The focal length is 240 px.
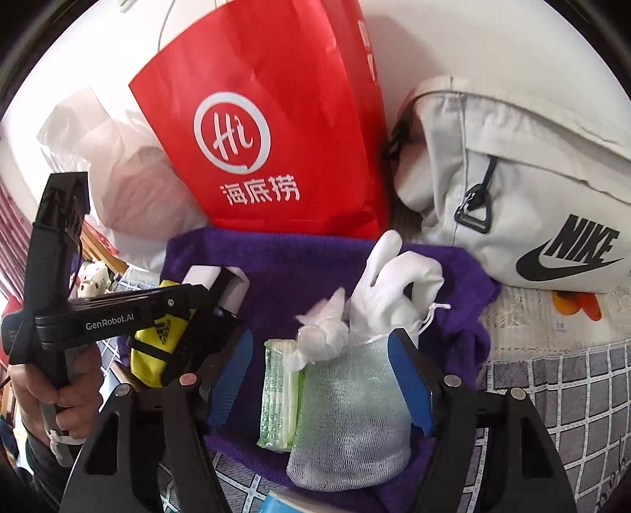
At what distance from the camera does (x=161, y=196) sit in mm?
272

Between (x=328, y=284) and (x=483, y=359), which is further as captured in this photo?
(x=328, y=284)

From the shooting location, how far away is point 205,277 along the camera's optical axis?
0.253 metres

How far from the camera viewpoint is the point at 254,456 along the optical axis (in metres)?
0.124

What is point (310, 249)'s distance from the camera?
248mm

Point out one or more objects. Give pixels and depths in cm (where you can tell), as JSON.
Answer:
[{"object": "grey Nike bag", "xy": [512, 188], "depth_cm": 13.3}, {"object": "green tissue pack", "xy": [280, 394], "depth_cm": 13.1}, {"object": "mesh pouch", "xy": [351, 410]}, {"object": "yellow pouch", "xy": [158, 343], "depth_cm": 19.0}]

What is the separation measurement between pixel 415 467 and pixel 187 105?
1.103 ft

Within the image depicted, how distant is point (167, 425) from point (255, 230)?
25.1 cm

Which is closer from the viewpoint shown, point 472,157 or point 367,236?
point 472,157

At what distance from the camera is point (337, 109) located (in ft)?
0.480

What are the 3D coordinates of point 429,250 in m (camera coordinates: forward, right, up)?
(0.199, 0.096, 0.016)

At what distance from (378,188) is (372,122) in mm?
61

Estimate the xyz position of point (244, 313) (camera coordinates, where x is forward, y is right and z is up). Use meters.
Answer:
(0.243, -0.079, -0.047)

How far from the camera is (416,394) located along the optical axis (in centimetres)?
7.6

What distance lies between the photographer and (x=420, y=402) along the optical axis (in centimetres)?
7.1

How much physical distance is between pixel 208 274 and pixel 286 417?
188 mm

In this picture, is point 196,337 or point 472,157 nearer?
point 472,157

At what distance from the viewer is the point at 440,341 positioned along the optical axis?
0.534 ft
